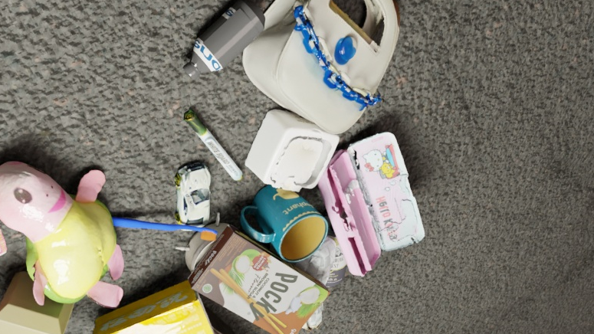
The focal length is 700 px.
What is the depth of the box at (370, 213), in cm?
109.5
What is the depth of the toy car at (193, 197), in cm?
97.4
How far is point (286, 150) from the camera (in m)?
0.95
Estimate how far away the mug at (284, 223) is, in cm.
102.8
